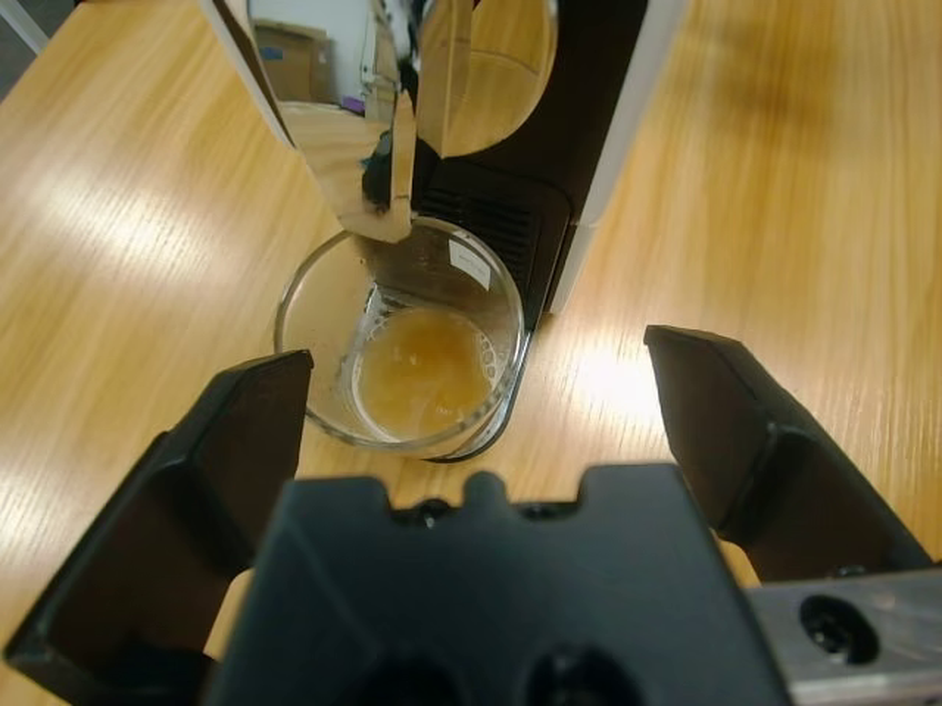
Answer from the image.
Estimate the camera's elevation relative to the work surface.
roughly 0.226 m
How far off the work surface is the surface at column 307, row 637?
roughly 0.179 m
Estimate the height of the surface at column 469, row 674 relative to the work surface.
roughly 0.181 m
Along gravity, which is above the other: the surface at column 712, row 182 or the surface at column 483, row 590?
the surface at column 483, row 590
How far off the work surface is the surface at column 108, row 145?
roughly 0.000 m
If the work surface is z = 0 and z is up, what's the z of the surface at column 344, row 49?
roughly 0.173 m
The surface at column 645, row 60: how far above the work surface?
roughly 0.162 m
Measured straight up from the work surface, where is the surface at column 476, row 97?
roughly 0.155 m
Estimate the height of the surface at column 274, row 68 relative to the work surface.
roughly 0.170 m
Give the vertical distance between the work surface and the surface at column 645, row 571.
roughly 0.176 m
